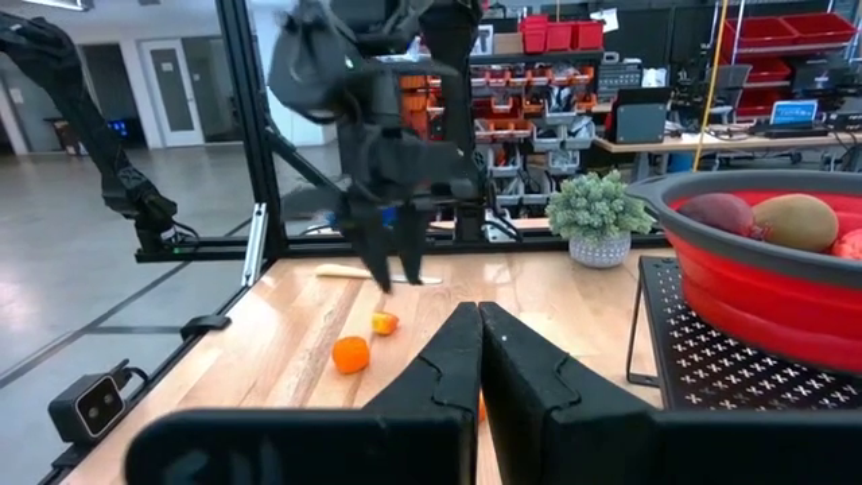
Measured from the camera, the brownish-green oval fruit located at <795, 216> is 28.2 centimetres away.
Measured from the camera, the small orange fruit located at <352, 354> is 48.2 centimetres away.
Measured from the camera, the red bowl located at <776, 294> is 22.4 centimetres away.
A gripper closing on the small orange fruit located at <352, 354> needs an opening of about 4.0 centimetres.
